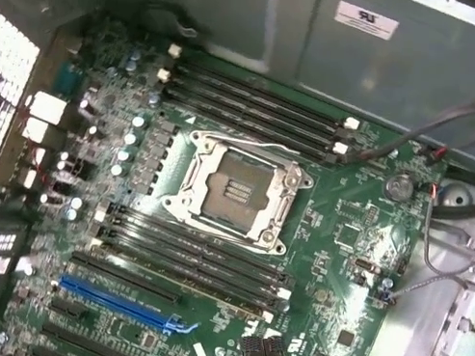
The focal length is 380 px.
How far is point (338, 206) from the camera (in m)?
0.30
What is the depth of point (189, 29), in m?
0.28
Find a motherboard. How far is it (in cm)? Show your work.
Location: (210, 216)
Edges: (36, 205), (376, 335)
Size in pixels = sqrt((376 - 36)^2 + (335 - 205)^2) = 364 px
Real size: about 28.9 cm
Distance = focal length * real size / size in pixels = 380 * 28.9 / 364 = 30.2 cm
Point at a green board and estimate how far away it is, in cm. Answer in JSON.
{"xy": [343, 221], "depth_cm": 29.7}
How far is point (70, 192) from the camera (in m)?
0.30
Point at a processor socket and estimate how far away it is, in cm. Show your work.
Location: (236, 195)
Edges: (187, 171), (287, 211)
Size in pixels = sqrt((287 - 187)^2 + (211 - 171)^2) = 108 px
Real size: about 8.4 cm
Distance = focal length * real size / size in pixels = 380 * 8.4 / 108 = 29.6 cm
